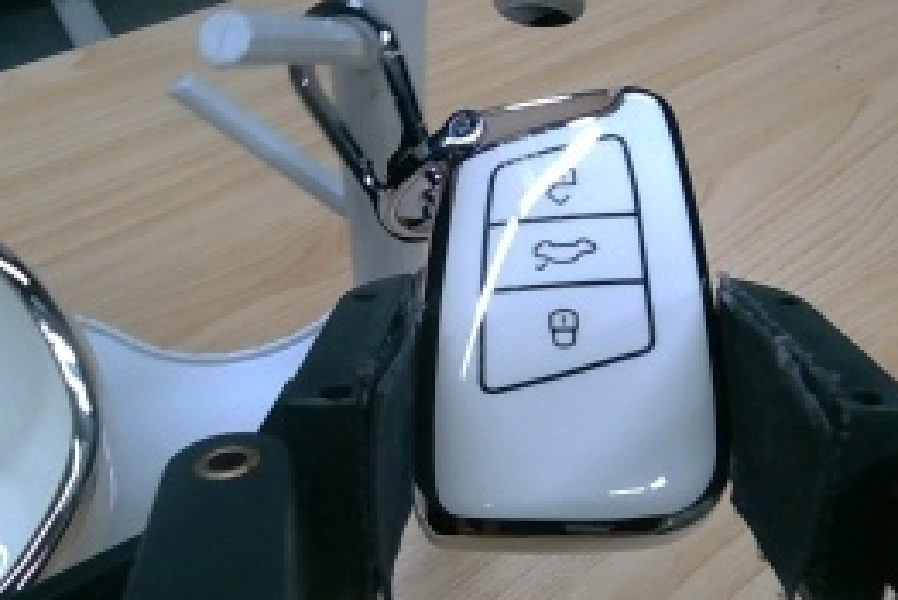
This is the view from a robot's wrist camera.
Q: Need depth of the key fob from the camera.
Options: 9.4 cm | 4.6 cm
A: 9.4 cm
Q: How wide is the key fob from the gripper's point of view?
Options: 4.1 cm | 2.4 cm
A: 4.1 cm
